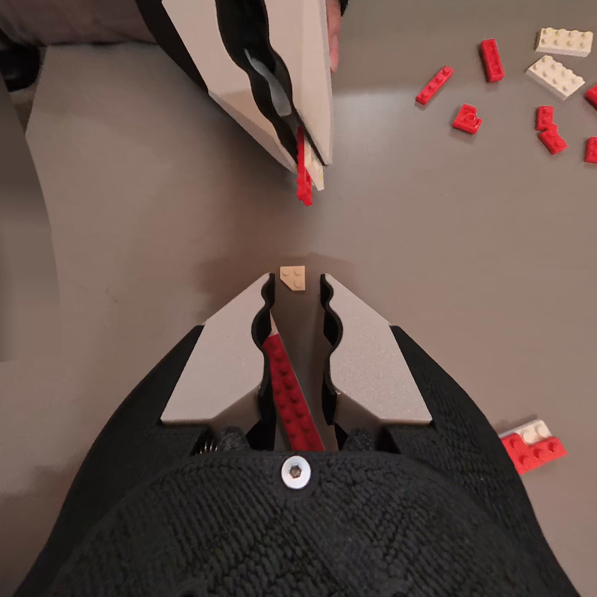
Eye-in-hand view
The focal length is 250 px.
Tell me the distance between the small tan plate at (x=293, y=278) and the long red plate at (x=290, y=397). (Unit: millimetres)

72

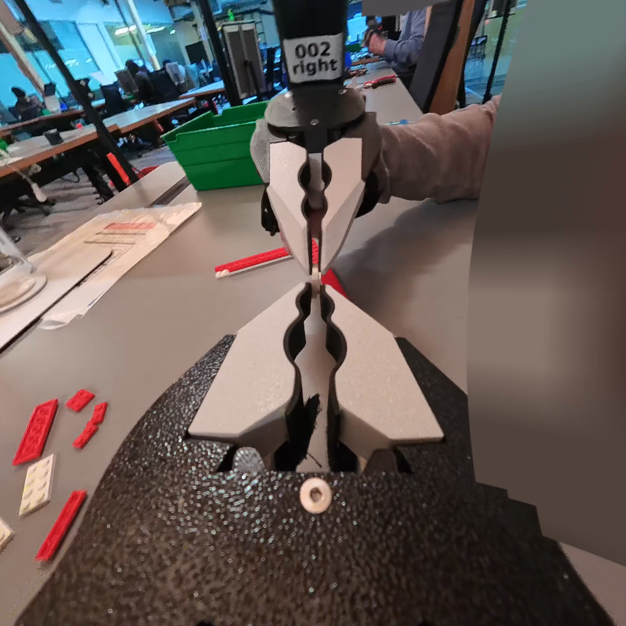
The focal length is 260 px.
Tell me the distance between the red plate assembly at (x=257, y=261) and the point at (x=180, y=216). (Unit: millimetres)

243

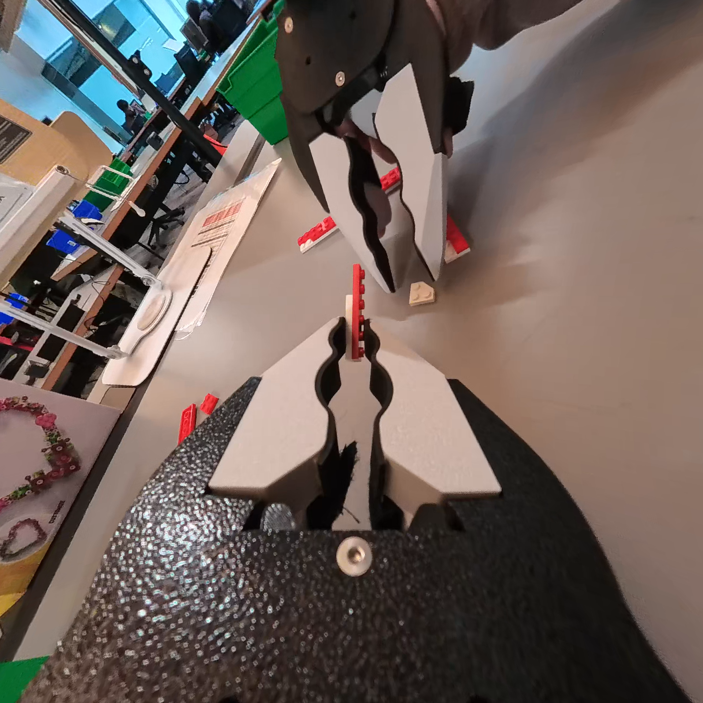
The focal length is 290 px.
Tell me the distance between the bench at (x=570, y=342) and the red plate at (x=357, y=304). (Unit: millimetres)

99

